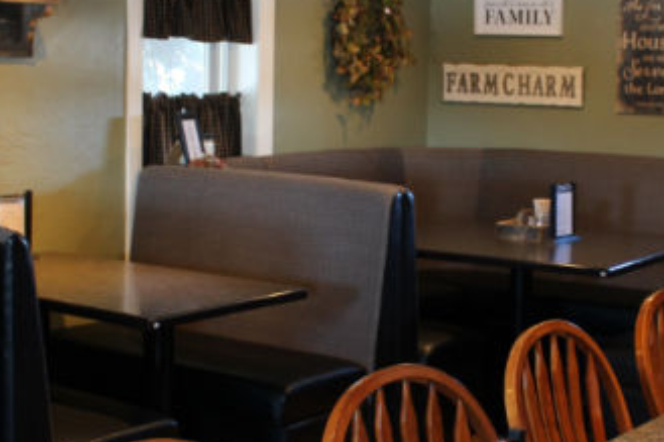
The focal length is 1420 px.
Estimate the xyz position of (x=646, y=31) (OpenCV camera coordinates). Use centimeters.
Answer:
(149, -90, 671)

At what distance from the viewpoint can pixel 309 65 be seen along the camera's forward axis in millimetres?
6412

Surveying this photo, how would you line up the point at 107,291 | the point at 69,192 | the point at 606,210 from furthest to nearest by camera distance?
1. the point at 606,210
2. the point at 69,192
3. the point at 107,291

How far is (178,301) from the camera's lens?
3916 millimetres

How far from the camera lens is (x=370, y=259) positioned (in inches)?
179

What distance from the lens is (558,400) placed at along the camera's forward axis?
280 cm

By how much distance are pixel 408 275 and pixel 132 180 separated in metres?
1.47

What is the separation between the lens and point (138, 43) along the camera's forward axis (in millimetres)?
5553

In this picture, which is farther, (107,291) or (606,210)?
(606,210)

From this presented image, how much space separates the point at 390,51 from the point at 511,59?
69 centimetres

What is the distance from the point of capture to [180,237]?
5.11 metres

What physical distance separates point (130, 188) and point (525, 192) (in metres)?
2.06

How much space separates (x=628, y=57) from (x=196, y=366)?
3212mm

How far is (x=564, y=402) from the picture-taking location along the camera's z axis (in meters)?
2.82

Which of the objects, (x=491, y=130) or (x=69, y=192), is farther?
(x=491, y=130)

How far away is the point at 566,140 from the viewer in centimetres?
700

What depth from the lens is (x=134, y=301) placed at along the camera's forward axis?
391 centimetres

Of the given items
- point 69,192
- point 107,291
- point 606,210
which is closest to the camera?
point 107,291

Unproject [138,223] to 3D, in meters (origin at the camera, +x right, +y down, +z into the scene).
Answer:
(-0.71, 0.01, 5.28)

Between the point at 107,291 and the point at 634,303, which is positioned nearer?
the point at 107,291

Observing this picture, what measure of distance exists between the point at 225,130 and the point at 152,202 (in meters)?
0.97

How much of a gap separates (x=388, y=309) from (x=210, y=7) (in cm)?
193

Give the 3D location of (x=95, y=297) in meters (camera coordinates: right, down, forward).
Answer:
(-0.65, 0.21, 3.98)
